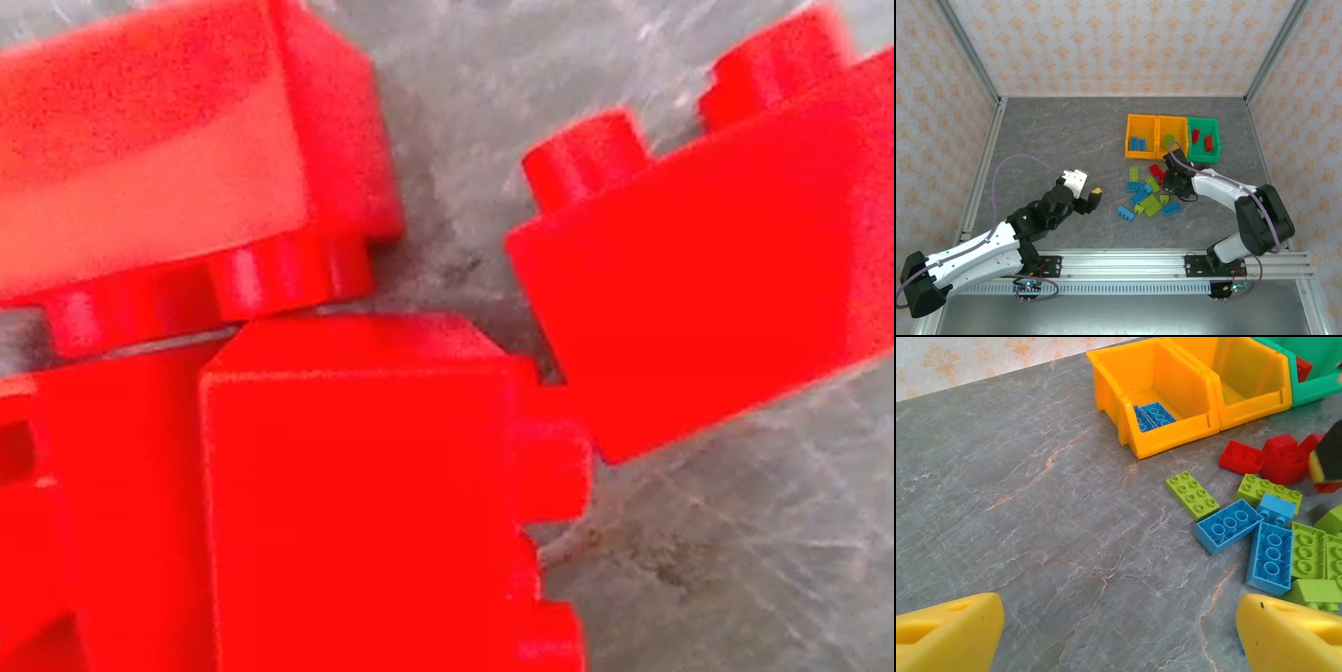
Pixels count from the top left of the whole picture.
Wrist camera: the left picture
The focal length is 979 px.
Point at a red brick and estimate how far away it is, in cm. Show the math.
Location: (365, 649)
Opposite edges: (218, 667), (583, 667)
Size in pixels = 583 − 218 = 365 px
Actual size ≈ 2.5 cm
Depth = focal length × actual size ÷ size in pixels = 979 × 2.5 ÷ 365 = 6.7 cm
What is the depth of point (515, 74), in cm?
10.0
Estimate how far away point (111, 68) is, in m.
0.076
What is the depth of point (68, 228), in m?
0.079
